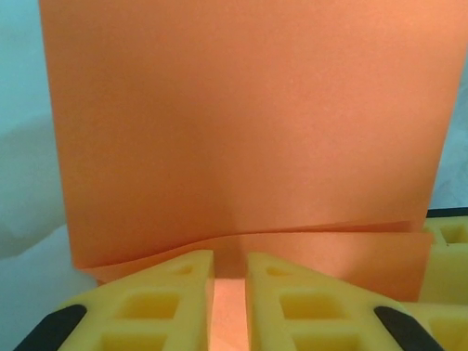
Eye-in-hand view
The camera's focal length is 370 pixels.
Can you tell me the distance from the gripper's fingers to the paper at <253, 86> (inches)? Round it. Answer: 2 in.
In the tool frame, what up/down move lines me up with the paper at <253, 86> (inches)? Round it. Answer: Up: 2 in.
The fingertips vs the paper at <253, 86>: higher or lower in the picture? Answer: Lower.
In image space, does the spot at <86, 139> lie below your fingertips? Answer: No.
